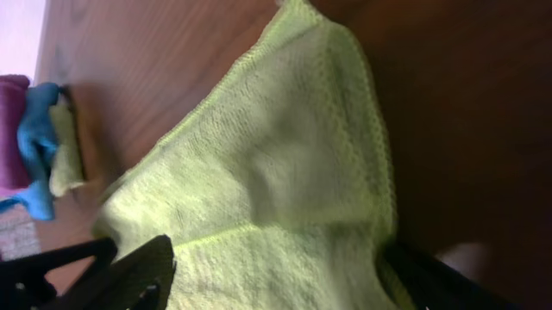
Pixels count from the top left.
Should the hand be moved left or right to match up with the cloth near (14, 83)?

Left

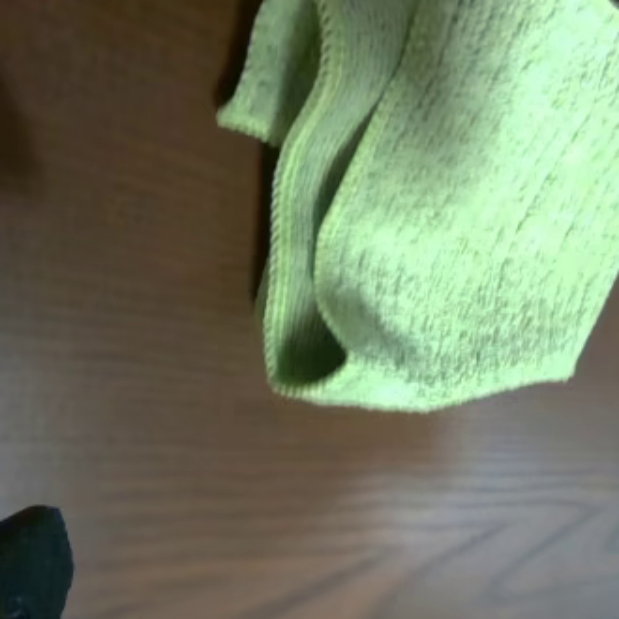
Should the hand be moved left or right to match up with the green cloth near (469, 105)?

Right

